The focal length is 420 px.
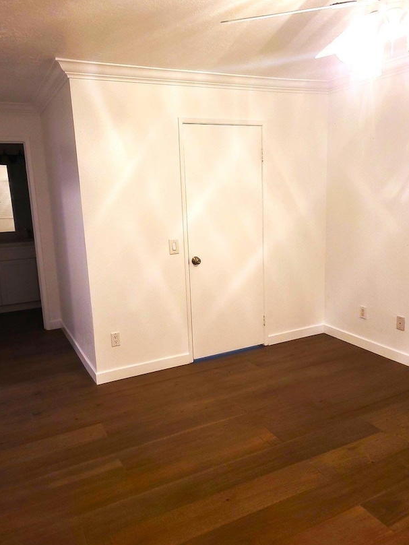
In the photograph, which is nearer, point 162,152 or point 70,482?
point 70,482

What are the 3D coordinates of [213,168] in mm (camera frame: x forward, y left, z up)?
(3461, -78, 861)

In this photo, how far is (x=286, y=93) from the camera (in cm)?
368

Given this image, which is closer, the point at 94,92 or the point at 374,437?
the point at 374,437

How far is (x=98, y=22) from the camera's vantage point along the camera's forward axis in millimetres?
2245

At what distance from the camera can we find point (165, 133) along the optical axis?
10.7 ft

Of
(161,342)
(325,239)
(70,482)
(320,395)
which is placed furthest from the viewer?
(325,239)

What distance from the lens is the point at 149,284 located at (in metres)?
3.35

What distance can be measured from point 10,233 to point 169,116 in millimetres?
3555

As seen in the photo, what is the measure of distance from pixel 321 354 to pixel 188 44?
2655 mm

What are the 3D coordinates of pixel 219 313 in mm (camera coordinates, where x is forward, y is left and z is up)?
(3662, -130, -362)

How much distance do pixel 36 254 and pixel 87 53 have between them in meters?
3.02

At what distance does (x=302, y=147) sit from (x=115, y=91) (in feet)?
5.73

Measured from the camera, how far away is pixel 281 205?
3.82m

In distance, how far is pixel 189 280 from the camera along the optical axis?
3493 millimetres

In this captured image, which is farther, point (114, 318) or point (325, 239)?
point (325, 239)

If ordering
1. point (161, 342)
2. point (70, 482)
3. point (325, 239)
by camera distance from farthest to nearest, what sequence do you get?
point (325, 239), point (161, 342), point (70, 482)

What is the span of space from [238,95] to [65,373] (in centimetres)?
275

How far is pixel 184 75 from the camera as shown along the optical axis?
3.20 meters

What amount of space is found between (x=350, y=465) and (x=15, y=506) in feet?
5.53

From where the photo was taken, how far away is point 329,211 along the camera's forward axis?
4.00m

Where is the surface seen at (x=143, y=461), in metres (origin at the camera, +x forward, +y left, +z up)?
(2.29, 0.34, -1.04)

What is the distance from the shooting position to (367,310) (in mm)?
3685
